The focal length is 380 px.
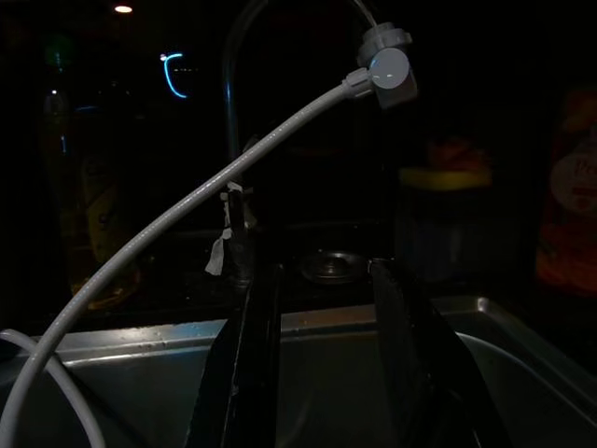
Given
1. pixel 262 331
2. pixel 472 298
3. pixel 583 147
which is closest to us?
pixel 262 331

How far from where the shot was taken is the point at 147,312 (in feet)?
1.263

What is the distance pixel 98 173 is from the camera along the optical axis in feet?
1.181

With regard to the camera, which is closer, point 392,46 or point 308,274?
point 392,46

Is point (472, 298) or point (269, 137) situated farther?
point (472, 298)

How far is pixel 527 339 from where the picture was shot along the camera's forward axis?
1.096ft

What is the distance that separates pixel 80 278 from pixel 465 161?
40.5cm

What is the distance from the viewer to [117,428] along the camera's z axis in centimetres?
34.7

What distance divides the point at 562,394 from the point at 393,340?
29.0 centimetres

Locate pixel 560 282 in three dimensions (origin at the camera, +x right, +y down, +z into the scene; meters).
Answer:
(0.260, 0.065, 0.362)

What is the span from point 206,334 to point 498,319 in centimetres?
29.2

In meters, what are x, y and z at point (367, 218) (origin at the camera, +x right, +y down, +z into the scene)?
(0.091, 0.003, 0.471)

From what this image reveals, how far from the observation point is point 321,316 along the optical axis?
38.3 centimetres

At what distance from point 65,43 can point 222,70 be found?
0.144 metres

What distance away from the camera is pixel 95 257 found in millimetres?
367

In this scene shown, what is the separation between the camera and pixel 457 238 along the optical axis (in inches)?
15.75

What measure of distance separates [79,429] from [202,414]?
366mm

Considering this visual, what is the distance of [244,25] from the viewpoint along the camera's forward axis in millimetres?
332

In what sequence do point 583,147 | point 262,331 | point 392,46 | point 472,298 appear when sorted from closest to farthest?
1. point 262,331
2. point 392,46
3. point 583,147
4. point 472,298

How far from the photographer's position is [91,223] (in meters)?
0.360

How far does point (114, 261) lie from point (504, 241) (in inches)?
15.15

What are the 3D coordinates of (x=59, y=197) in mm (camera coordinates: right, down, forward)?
(-221, -17, 348)

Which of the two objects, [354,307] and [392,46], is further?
[354,307]
